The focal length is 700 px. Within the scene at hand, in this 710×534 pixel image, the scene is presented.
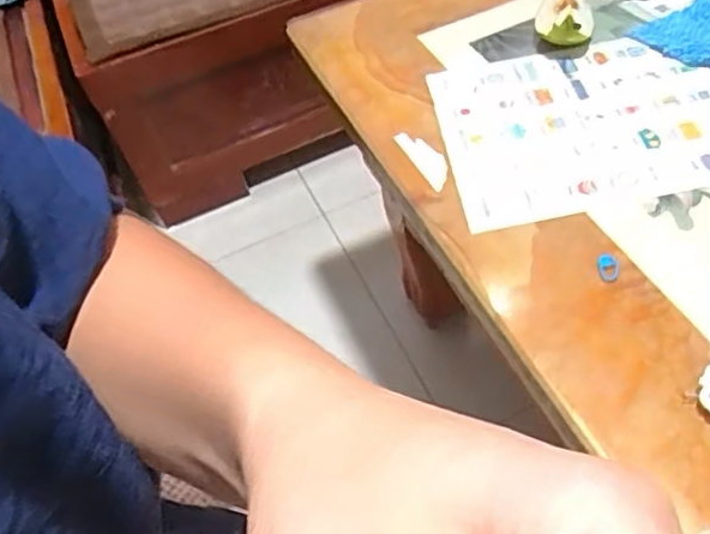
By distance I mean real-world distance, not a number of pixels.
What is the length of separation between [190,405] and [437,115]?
1.494 feet

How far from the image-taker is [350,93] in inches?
25.78

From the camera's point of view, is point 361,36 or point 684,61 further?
point 361,36

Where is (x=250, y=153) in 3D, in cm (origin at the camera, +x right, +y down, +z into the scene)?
(-18.7, -20.8, 129.8)

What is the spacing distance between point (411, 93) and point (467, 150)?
0.102m

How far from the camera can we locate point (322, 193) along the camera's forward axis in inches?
52.46

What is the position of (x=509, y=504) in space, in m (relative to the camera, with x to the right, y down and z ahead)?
(0.027, 0.042, 0.121)

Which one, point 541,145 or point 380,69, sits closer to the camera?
point 541,145

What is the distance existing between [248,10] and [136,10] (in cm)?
17.9

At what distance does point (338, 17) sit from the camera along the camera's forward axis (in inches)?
29.64

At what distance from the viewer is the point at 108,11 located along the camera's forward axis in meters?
1.163

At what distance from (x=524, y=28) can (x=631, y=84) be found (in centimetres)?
13.3

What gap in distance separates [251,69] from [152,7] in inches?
6.78

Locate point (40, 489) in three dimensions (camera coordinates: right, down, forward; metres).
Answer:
(-0.104, 0.074, 0.250)

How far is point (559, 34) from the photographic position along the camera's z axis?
2.030 feet

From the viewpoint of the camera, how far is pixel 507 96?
2.021ft

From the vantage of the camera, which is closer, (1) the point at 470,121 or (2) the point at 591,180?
(2) the point at 591,180

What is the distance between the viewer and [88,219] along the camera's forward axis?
0.930ft

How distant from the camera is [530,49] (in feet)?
2.131

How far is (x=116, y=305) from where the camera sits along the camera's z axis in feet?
0.844

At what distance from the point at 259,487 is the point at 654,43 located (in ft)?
2.012

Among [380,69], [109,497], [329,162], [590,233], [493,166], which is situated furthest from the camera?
[329,162]

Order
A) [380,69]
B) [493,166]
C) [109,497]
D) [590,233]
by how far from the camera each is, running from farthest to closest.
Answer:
[380,69] > [493,166] > [590,233] > [109,497]
